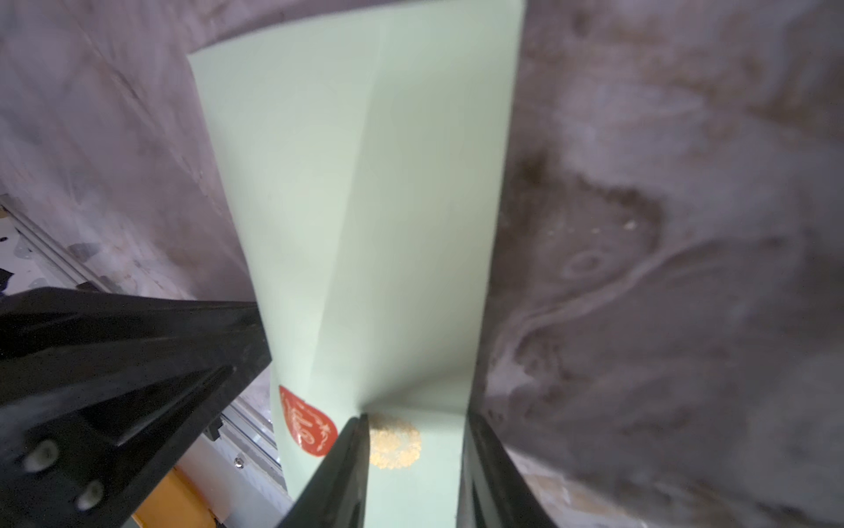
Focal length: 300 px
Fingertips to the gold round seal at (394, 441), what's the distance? My estimate: 1.2 centimetres.
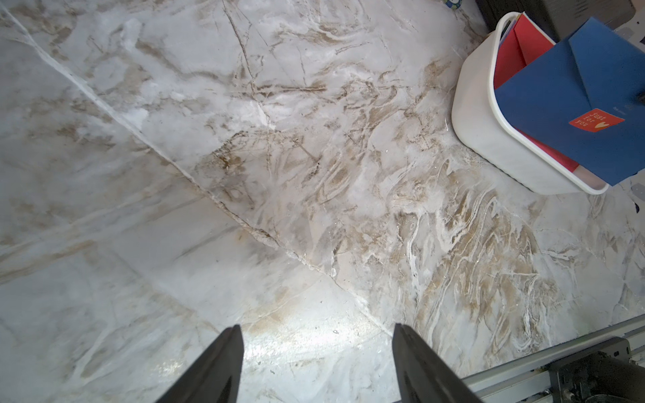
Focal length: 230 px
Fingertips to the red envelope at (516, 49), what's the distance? My estimate: 37.8 centimetres.
